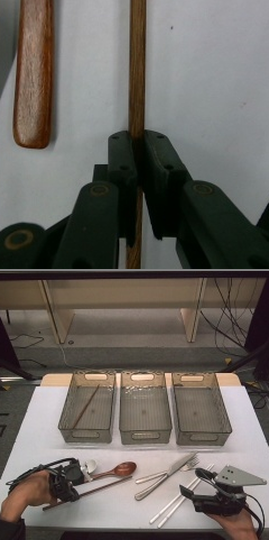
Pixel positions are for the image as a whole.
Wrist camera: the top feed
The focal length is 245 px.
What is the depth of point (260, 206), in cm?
11.8
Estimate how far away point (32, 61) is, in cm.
9.6
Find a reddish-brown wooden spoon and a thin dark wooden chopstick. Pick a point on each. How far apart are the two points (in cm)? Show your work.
Reddish-brown wooden spoon: at (34, 72), depth ≈ 9.7 cm
Thin dark wooden chopstick: at (137, 67), depth ≈ 10.2 cm
Difference across the image ≈ 4.2 cm
Depth difference = 10.2 − 9.7 = 0.5 cm
Total distance = √(difference across the image² + depth difference²) = √(4.2² + 0.5²) = 4.2 cm
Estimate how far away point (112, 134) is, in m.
0.105
